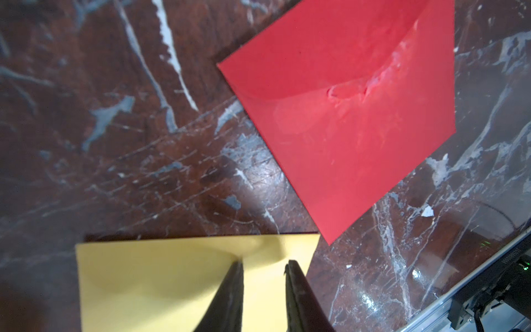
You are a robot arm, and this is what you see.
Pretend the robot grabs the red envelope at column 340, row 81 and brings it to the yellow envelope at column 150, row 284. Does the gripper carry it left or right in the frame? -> left
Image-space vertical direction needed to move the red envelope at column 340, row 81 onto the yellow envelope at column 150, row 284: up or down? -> down
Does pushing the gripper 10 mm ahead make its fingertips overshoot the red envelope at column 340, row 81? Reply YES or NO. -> NO
